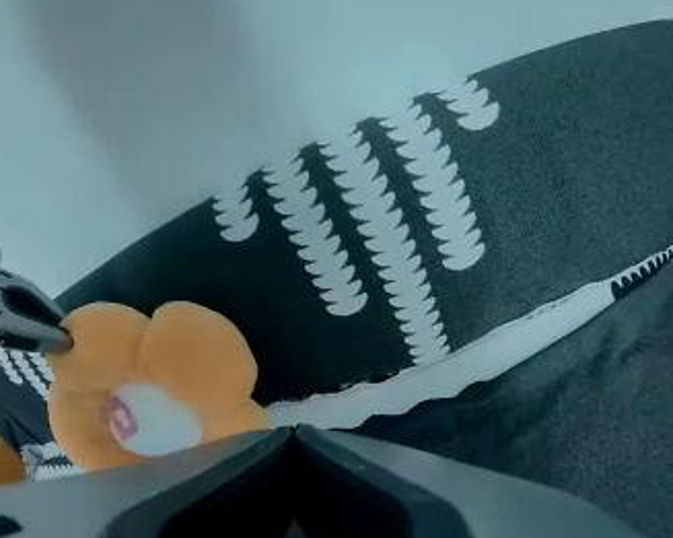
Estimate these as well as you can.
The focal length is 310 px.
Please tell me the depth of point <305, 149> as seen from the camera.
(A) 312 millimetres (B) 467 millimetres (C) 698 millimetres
(A)
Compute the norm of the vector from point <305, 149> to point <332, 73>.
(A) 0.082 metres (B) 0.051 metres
(A)
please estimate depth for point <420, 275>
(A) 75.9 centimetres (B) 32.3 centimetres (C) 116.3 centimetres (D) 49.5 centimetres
(B)
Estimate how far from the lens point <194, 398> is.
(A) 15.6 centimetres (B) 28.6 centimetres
(B)
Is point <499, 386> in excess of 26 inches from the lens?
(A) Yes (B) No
(B)
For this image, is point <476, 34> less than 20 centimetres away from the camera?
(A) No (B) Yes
(A)
